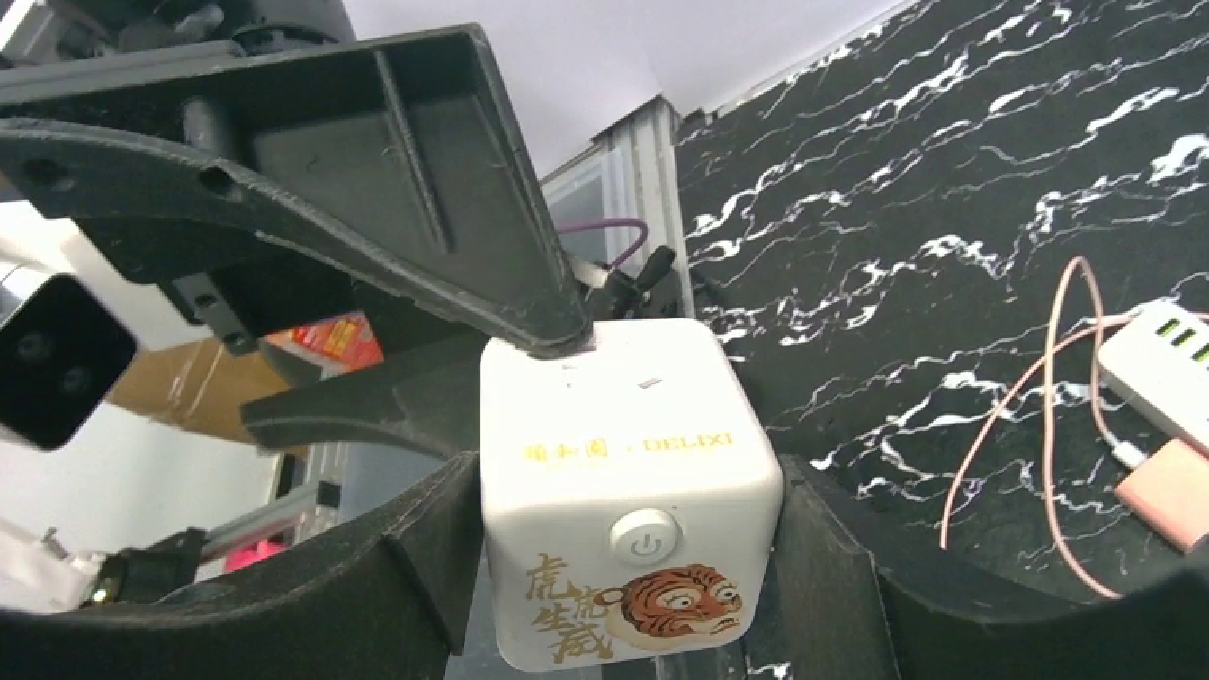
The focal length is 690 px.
### the small white charger at (628, 459), width
Round it.
around 5 cm

